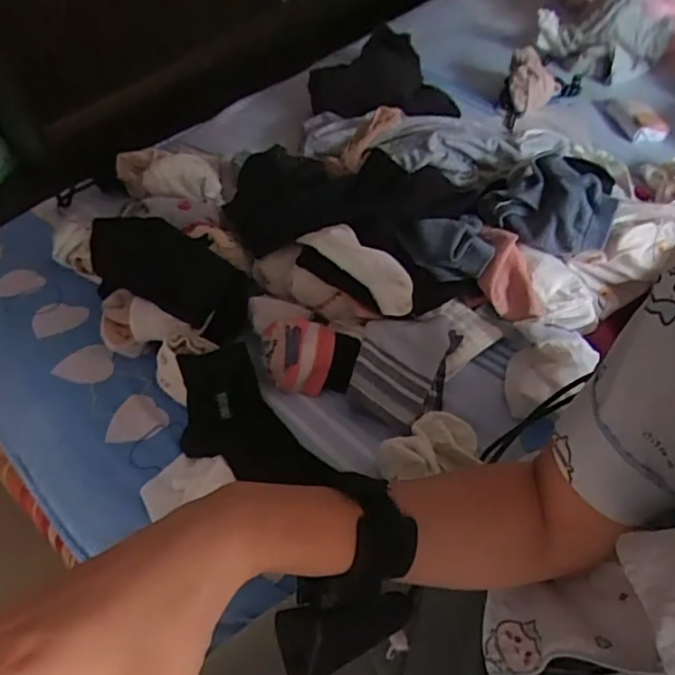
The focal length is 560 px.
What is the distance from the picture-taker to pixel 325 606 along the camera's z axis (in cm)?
27.9

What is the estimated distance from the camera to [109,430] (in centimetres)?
55.6

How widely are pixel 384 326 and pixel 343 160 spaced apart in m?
0.307

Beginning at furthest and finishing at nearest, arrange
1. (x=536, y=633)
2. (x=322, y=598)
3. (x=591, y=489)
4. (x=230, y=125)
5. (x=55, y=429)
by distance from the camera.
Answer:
1. (x=230, y=125)
2. (x=55, y=429)
3. (x=536, y=633)
4. (x=591, y=489)
5. (x=322, y=598)

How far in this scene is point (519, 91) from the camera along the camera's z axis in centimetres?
90.0

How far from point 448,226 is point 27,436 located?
49.3 cm

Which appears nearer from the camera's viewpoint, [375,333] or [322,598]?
[322,598]

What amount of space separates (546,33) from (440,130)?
487 mm

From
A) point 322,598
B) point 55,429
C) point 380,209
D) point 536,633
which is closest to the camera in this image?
point 322,598

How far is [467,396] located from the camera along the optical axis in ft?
1.920

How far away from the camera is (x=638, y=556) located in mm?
254

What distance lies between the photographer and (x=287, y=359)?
566mm

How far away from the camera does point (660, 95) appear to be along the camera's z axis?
38.28 inches

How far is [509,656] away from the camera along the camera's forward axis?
0.348 m

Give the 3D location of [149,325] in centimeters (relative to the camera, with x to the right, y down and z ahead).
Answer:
(-19.6, -1.3, 58.7)

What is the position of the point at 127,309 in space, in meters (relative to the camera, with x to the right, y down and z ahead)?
(-0.223, -0.029, 0.596)

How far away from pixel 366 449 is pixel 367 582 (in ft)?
0.895

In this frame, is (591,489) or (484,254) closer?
(591,489)

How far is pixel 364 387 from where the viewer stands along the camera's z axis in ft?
1.834

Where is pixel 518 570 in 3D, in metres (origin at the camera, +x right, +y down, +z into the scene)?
(0.106, 0.136, 0.329)

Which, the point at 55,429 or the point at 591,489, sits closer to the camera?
the point at 591,489

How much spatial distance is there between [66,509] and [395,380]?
339mm

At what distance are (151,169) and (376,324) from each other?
0.318 metres
